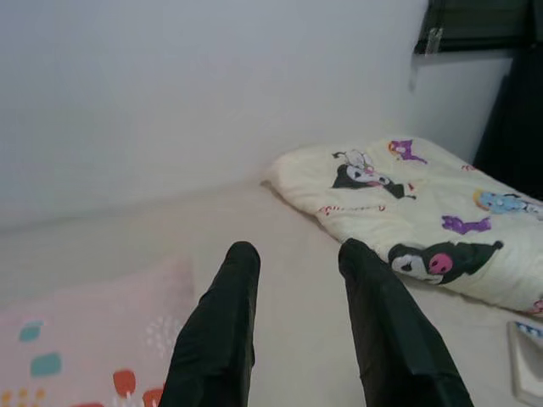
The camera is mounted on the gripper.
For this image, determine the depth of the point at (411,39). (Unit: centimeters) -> I'd say 102.8 cm.
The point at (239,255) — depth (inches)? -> It's 3.9 in away.
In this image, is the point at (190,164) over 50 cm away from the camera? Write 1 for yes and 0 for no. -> 1
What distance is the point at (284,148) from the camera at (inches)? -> Maybe 38.2 in.
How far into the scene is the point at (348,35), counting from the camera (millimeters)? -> I'd say 902 mm.
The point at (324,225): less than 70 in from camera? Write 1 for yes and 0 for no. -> 1
